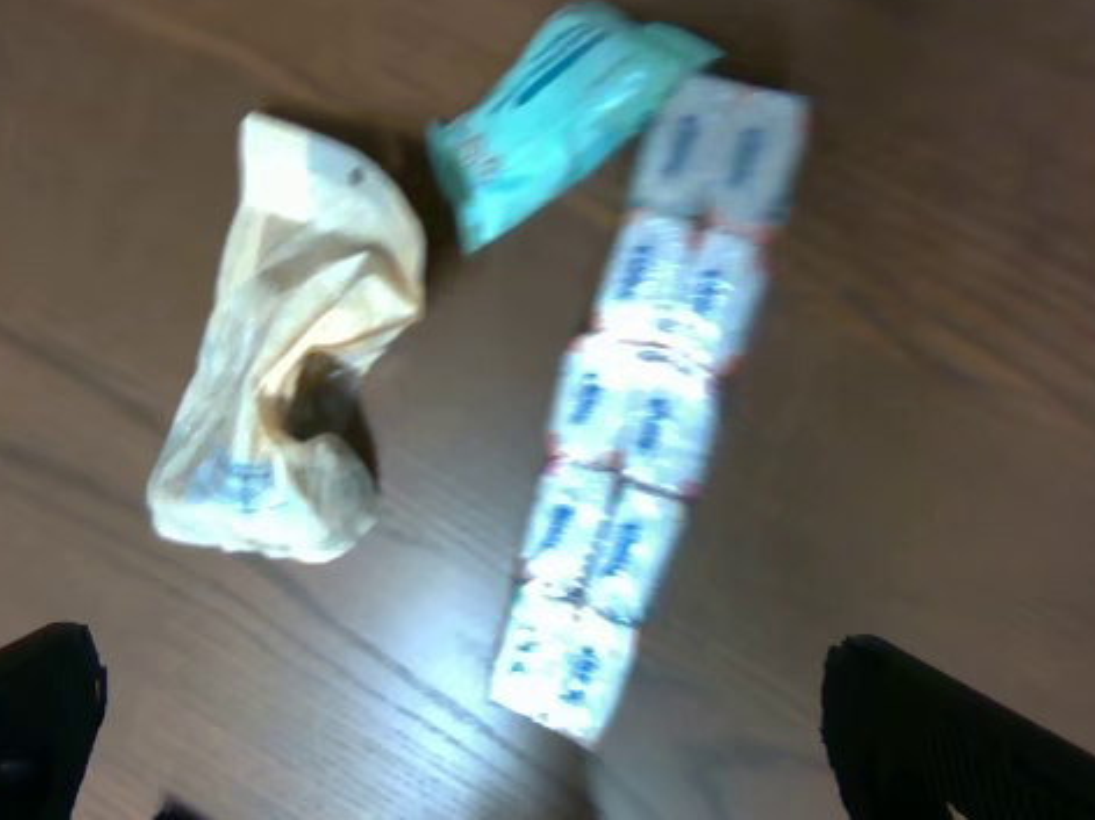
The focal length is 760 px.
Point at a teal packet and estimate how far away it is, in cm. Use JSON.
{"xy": [603, 66], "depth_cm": 32.2}
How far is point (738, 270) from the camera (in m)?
0.29
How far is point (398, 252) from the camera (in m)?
0.34
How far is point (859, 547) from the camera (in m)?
0.35
